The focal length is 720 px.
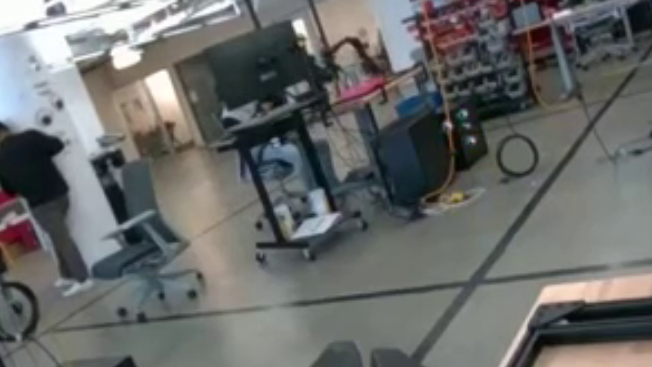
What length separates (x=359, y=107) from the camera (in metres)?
4.284

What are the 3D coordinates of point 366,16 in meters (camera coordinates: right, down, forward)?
(0.267, -1.139, 5.111)

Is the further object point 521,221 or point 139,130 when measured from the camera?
point 139,130

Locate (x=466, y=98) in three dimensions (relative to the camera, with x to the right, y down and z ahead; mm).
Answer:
(912, -544, 4842)

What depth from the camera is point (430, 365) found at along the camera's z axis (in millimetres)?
2419

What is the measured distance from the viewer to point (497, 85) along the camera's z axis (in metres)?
4.957

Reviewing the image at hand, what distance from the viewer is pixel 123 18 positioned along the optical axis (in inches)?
200.45

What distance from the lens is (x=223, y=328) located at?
3.388 metres

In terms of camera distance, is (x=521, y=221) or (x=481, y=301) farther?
(x=521, y=221)

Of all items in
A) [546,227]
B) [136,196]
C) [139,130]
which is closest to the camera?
[546,227]

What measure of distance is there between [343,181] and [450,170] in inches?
25.73

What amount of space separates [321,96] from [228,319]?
135.8 cm

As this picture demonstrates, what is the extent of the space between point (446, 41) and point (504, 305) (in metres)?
2.691

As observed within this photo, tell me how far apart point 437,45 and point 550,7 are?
0.763m

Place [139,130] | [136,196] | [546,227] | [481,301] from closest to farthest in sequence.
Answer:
[481,301] < [546,227] < [136,196] < [139,130]

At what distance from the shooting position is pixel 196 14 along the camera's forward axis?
5.174 m

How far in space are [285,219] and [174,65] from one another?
161.9cm

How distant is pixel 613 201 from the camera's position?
10.266ft

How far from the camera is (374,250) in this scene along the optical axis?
3.586m

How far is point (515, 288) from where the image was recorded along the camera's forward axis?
107.75 inches

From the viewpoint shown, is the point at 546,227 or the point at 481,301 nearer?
the point at 481,301

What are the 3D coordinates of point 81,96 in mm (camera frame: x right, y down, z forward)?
(-1709, -597, 5020)

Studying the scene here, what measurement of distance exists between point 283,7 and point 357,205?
1620 mm
